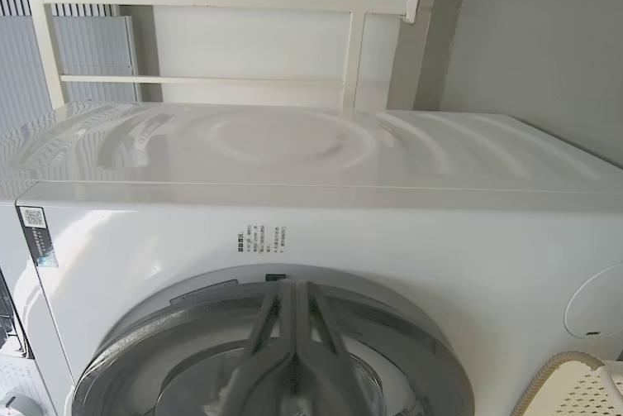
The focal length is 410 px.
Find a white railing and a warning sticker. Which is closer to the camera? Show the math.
White railing: pixel (354, 4), depth ≈ 97.4 cm
Warning sticker: pixel (263, 237), depth ≈ 38.5 cm
Depths: 38.5 < 97.4
Closer to the camera: warning sticker
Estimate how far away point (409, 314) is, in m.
0.387
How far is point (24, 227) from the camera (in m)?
0.373
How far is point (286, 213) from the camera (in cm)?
37.2
